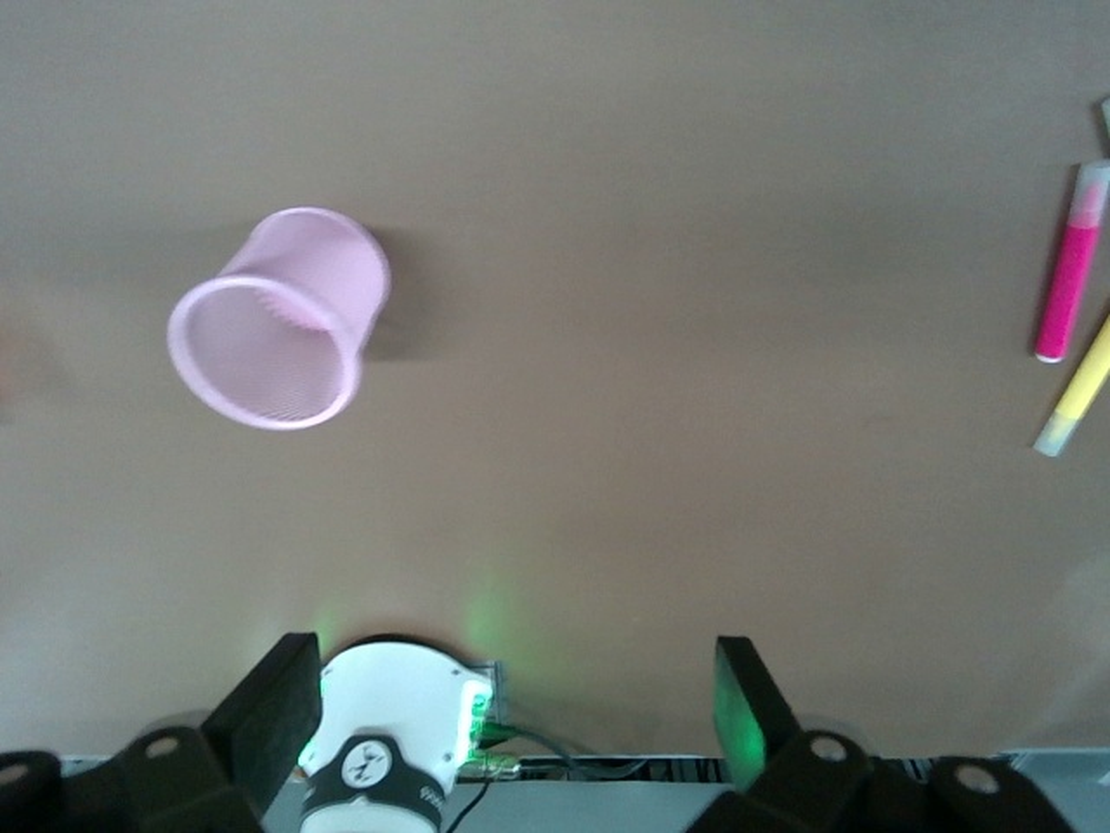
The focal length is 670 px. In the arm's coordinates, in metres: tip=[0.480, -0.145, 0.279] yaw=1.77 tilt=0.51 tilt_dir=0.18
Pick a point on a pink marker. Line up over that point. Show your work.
Pink marker: at (1084, 217)
Going straight down, the gripper lands at: (544, 254)
Offset right in the image ≈ 0.313 m
Offset up in the image ≈ 0.020 m
Image right, in the arm's axes = (cos(yaw), sin(yaw)) = (cos(1.77), sin(1.77)) = (-0.198, 0.980)
Image up, in the arm's axes = (-sin(yaw), cos(yaw)) = (-0.980, -0.198)
Move = offset right · image right + offset up · image up = 0.313 · (-0.198, 0.980) + 0.020 · (-0.980, -0.198) = (-0.082, 0.303) m
Target = tip + move = (0.480, -0.145) + (-0.082, 0.303) = (0.398, 0.158) m
Length of the move = √((-0.082)² + 0.303²) = 0.314 m
Lined up before moving (within 0.02 m)? 0.314 ≥ 0.02, so no
